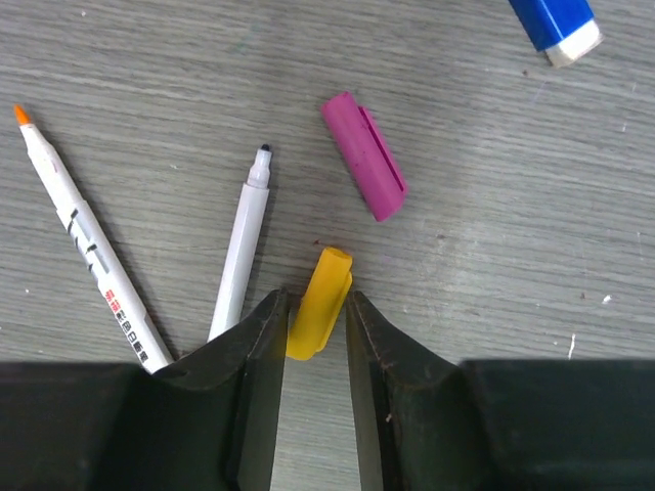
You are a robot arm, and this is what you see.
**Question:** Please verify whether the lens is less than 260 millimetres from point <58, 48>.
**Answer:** yep

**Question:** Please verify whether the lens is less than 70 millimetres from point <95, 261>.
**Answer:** nope

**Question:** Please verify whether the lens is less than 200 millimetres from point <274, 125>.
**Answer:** yep

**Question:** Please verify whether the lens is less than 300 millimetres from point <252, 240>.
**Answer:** yep

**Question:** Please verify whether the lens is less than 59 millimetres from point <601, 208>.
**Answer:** nope

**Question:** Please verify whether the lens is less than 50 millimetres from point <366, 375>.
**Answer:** nope

